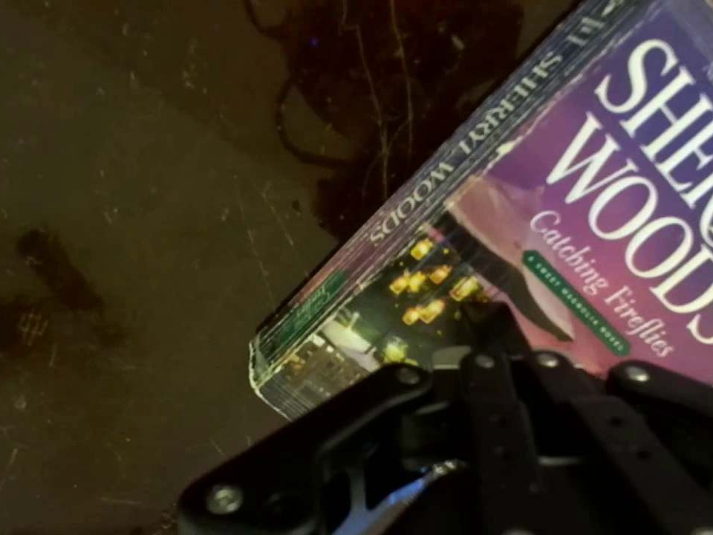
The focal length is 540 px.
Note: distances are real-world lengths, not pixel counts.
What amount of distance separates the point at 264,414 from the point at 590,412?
5.72 inches

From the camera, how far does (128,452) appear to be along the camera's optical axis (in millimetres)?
226

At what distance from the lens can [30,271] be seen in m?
0.20

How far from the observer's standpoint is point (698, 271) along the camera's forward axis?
0.497 feet

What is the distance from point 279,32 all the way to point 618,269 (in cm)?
12.1

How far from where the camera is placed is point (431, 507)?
0.281ft

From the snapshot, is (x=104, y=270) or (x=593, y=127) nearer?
(x=593, y=127)

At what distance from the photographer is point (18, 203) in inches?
7.40

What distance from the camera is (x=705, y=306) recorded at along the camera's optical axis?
15.5 centimetres

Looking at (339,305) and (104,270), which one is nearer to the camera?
(339,305)

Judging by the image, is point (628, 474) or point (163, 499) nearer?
point (628, 474)

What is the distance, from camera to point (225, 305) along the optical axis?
0.650 ft

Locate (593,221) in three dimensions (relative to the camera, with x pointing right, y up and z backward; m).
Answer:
(0.067, 0.013, -0.149)

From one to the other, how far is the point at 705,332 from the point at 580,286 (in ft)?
0.14

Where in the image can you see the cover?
[639, 245]

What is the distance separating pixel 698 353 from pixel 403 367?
0.10 meters

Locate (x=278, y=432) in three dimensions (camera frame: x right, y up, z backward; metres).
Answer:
(-0.014, -0.031, -0.103)

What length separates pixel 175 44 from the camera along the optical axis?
0.17 metres
